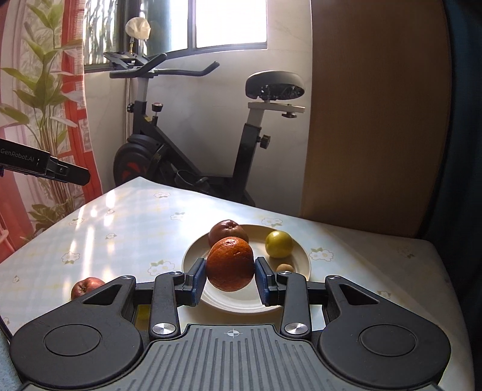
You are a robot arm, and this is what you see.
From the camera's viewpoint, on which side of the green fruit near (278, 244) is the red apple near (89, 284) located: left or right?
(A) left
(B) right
(A)
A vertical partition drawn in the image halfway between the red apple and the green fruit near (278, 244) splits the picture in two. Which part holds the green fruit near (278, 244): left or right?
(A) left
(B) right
(B)
